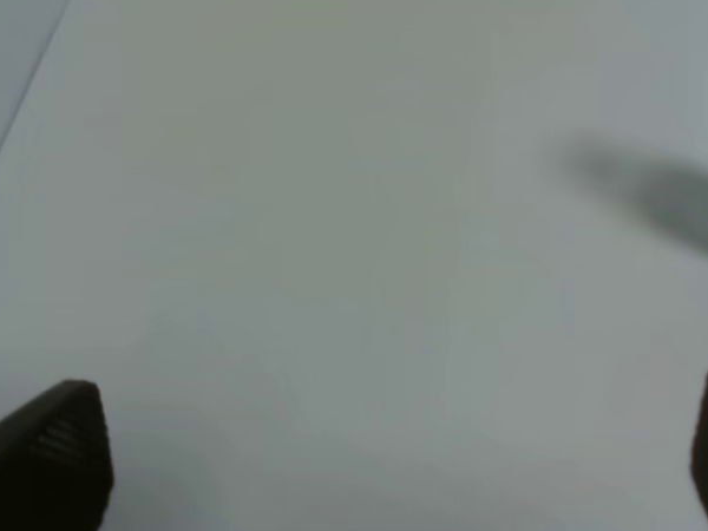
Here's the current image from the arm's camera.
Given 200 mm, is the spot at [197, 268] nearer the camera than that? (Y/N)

N

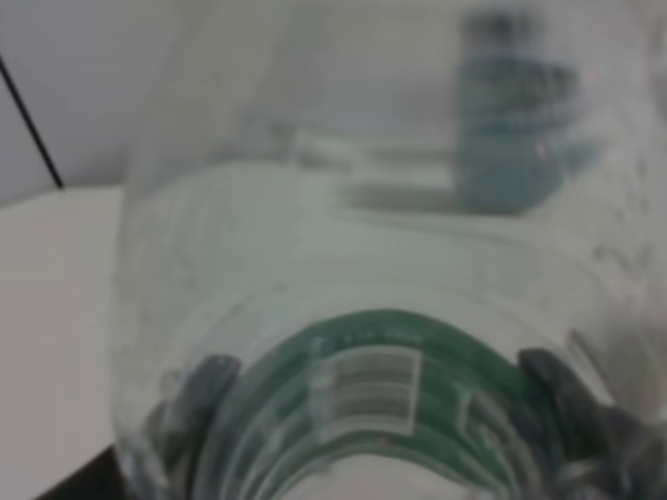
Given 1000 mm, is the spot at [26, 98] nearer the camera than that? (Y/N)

Y

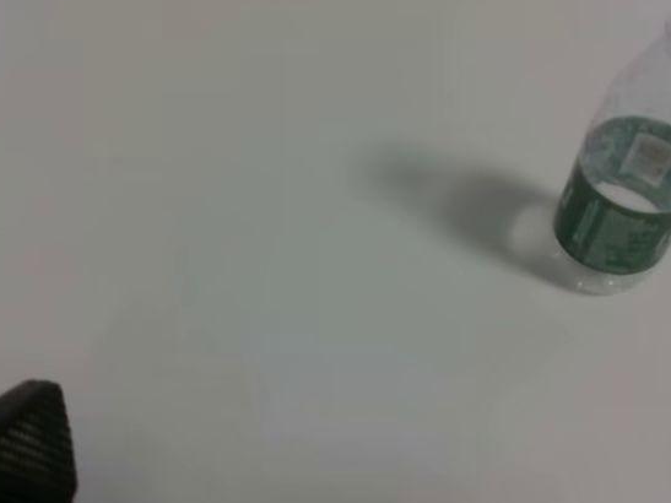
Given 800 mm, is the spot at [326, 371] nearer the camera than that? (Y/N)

Y

